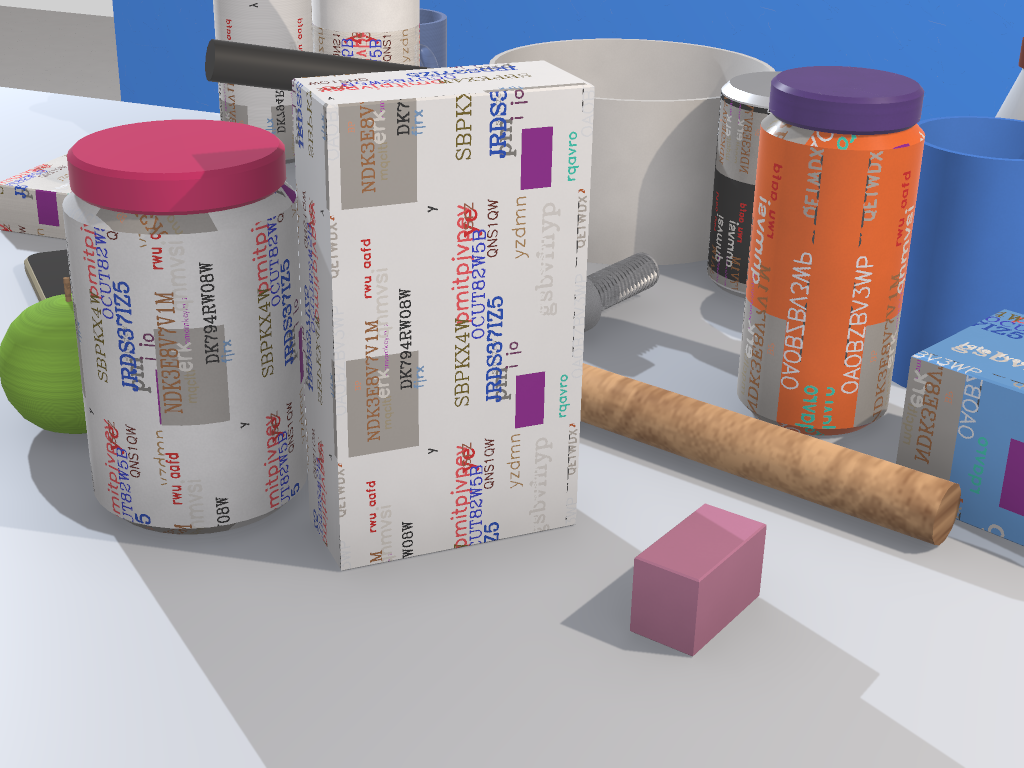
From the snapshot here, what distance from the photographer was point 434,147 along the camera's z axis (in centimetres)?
48.7

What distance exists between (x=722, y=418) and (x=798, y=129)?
121 mm

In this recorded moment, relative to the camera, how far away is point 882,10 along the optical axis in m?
1.21

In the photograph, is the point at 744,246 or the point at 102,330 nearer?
the point at 102,330

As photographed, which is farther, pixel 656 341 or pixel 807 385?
pixel 656 341

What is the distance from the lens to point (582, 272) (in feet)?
1.73

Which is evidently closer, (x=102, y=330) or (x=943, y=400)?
(x=102, y=330)

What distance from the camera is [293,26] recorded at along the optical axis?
982mm

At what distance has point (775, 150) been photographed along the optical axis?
608 millimetres

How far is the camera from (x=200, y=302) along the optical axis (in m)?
0.52

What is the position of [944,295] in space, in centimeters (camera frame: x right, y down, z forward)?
(19.5, -4.0, 66.8)

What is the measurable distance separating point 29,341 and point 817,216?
325mm

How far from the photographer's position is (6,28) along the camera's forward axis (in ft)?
19.35

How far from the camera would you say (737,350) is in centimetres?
73.4

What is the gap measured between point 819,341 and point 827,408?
0.03 m

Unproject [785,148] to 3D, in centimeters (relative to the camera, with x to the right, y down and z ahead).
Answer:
(11.1, -9.6, 60.3)

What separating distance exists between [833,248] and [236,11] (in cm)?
51.5

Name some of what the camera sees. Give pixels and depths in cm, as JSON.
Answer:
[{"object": "block", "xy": [697, 578], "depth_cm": 48.2}]
